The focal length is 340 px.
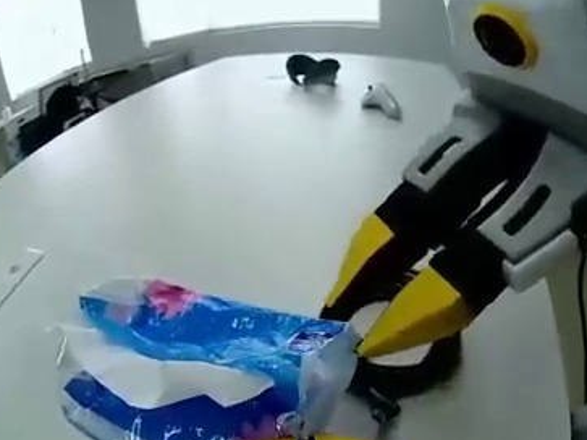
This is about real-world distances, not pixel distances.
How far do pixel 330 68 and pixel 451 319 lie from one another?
846 mm

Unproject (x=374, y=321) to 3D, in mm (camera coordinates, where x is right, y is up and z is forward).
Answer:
(62, -75, 247)

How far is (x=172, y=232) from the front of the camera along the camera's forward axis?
0.36 meters

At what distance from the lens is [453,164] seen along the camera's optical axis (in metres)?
0.14

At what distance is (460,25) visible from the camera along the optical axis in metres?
0.12

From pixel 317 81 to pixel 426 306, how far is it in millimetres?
856

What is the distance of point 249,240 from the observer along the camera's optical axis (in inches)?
13.34

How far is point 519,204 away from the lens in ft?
0.36

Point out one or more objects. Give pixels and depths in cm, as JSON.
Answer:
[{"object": "blue tissue pack", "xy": [180, 379], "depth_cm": 10.9}, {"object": "white table", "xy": [196, 185], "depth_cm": 44.8}]

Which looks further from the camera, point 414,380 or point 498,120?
point 414,380

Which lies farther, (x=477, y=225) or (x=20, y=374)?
(x=20, y=374)

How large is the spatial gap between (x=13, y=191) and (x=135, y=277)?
56.1cm

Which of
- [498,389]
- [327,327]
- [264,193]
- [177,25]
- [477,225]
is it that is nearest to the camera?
[477,225]

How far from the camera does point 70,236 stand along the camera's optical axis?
0.38 meters

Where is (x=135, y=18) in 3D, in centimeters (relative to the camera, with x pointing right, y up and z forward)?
(-117.8, 162.8, 211.3)

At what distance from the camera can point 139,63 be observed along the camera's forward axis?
199.7cm

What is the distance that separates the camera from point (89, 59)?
2.40 metres

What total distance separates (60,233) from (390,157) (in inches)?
18.77
